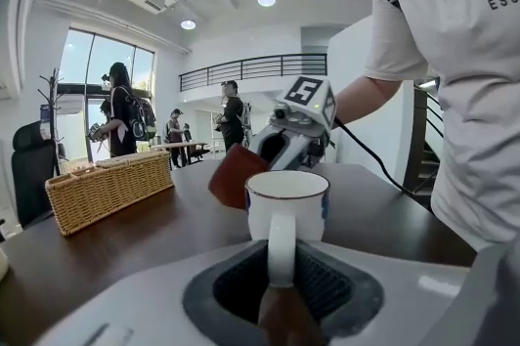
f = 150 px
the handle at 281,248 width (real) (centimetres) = 1.9
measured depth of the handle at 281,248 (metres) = 0.089
